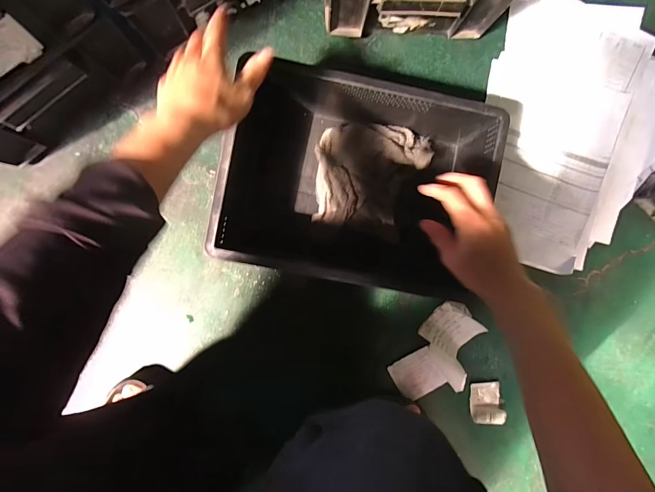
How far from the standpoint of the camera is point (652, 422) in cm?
55.0

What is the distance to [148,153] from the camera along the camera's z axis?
0.769ft

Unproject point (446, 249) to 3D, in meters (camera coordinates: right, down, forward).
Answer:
(0.121, 0.004, 0.339)

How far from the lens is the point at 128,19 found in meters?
0.420

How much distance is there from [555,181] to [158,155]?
55.6 cm

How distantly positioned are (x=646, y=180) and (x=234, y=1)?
0.678 m

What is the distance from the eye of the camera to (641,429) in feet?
1.801

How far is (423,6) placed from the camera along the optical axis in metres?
0.430

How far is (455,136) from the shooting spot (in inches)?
20.12

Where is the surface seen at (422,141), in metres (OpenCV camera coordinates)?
(0.142, -0.155, 0.501)

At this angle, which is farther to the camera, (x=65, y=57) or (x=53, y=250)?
(x=65, y=57)

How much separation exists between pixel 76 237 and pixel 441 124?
465 millimetres

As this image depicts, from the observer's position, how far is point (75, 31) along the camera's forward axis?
0.386 meters

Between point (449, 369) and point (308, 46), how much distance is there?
0.539 metres

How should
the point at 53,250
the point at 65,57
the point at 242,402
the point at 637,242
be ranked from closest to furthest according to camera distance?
the point at 53,250 < the point at 65,57 < the point at 242,402 < the point at 637,242

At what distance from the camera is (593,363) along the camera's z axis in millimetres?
541

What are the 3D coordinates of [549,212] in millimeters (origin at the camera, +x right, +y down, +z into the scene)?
(348, -52, 520)

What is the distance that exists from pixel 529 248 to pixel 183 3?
590 millimetres

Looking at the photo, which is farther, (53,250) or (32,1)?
(32,1)

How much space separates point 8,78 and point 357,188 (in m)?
0.427

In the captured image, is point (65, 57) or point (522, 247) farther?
point (522, 247)

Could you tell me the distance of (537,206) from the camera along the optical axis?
0.522 meters

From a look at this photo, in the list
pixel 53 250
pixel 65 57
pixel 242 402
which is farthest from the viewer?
pixel 242 402
